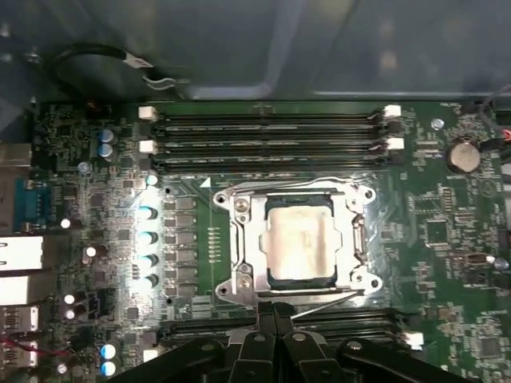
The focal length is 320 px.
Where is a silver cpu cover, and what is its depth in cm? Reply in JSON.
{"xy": [307, 241], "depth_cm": 19.0}
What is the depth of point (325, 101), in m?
0.205
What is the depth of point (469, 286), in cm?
20.3
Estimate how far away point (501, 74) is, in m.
0.184
